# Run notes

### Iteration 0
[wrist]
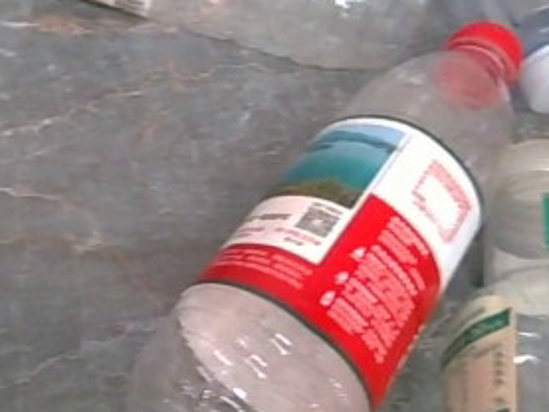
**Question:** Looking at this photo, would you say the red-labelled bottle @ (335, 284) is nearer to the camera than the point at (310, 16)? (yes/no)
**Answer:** yes

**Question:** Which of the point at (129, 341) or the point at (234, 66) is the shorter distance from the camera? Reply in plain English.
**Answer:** The point at (129, 341), it seems.

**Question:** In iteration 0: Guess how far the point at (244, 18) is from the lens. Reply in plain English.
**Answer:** Around 319 millimeters.


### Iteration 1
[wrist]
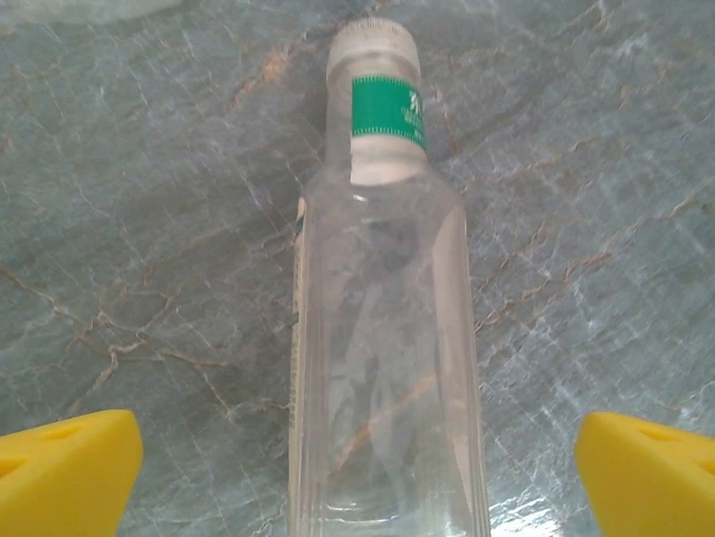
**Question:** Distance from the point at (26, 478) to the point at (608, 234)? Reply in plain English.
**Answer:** Best guess: 244 millimeters.

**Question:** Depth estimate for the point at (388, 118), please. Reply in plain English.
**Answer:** The depth is 164 millimeters.

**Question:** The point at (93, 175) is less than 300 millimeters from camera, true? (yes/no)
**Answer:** yes

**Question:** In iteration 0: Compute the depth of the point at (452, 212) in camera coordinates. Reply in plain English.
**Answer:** Estimated at 263 millimeters.

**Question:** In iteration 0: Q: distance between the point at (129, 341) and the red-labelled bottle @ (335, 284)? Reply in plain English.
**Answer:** Roughly 75 millimeters in a straight line.

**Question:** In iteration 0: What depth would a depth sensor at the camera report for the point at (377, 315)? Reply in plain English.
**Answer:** The camera is 229 millimeters from the point at (377, 315).

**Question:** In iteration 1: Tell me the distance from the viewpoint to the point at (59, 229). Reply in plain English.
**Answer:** Roughly 186 millimeters from the viewpoint.

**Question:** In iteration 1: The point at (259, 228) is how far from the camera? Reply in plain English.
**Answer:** The depth is 199 millimeters.

